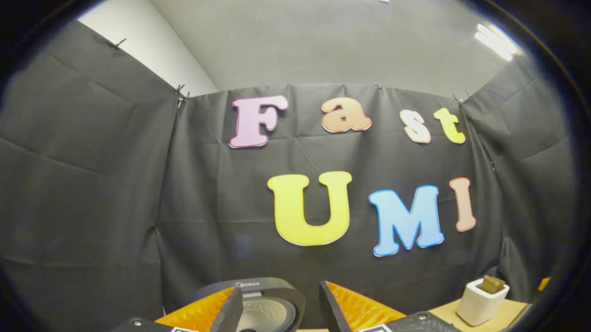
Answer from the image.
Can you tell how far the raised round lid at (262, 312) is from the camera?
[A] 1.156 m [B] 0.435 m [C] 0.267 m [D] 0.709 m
C

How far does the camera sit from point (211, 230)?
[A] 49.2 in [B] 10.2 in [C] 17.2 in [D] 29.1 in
D

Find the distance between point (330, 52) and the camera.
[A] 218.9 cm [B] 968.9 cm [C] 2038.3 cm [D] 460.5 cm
A

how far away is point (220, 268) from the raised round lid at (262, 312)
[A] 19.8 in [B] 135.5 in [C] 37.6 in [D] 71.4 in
A

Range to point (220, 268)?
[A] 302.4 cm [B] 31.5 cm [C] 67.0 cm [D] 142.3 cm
C

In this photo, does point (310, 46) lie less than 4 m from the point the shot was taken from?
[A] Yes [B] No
A

